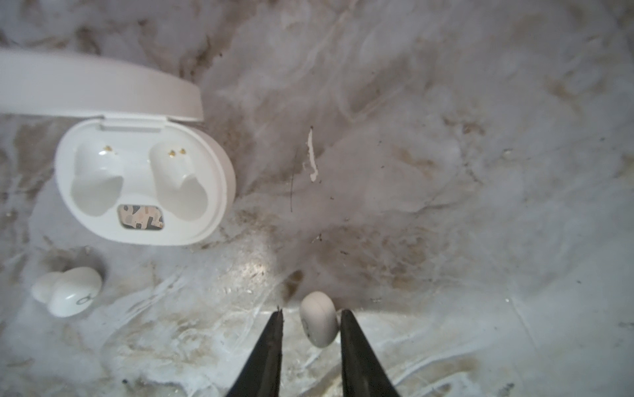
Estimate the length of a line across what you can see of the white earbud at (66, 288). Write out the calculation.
True size ≈ 1.9 cm
Edge pixels: (64, 272), (71, 315)
Size in pixels = sqrt((71 - 64)^2 + (315 - 272)^2) = 44 px
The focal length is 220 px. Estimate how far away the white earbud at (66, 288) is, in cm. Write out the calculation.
Distance = focal length * true size / size in pixels = 220 * 1.9 / 44 = 9.5 cm
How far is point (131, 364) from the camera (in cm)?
11.8
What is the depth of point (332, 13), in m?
0.08
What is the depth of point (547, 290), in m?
0.10
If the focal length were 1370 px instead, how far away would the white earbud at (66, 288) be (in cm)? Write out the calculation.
Distance = focal length * true size / size in pixels = 1370 * 1.9 / 44 = 59.2 cm
